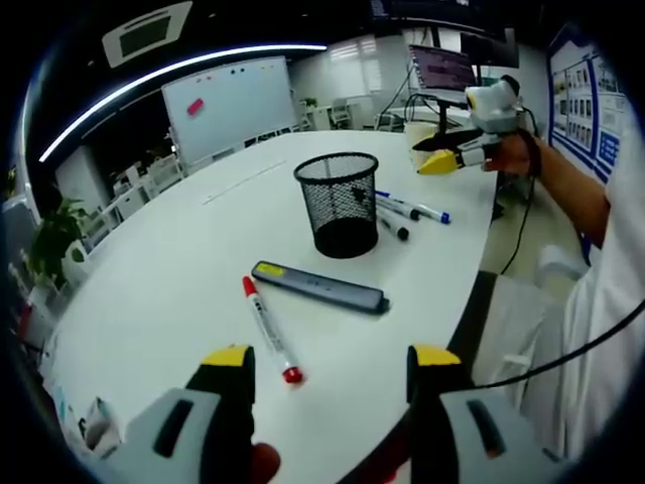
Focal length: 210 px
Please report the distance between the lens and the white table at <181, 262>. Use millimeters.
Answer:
299
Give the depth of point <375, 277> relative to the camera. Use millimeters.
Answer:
214
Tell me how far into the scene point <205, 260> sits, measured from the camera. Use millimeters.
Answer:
290
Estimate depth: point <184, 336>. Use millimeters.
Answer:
185
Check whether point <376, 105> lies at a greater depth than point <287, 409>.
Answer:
yes
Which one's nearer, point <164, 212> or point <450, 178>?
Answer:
point <450, 178>
